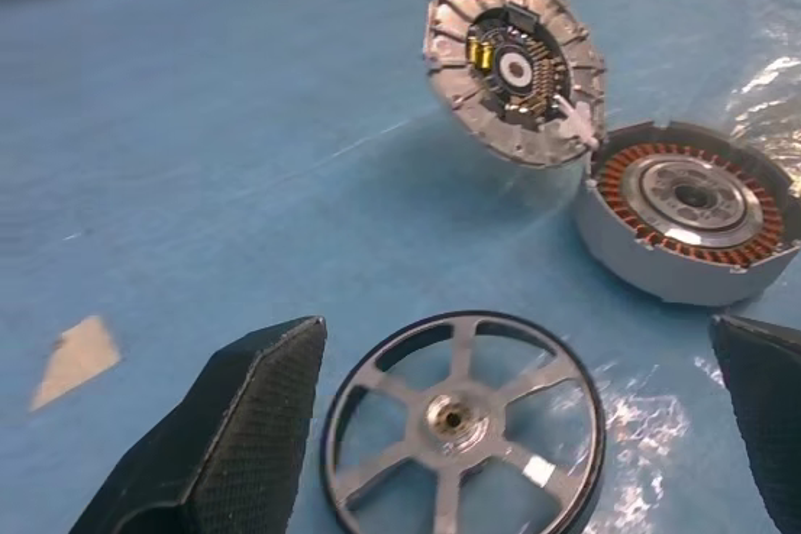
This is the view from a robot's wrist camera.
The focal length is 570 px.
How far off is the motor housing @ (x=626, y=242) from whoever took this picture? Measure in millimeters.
About 218 millimeters from the camera.
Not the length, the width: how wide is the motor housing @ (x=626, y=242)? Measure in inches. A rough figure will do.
My estimate is 3 inches.
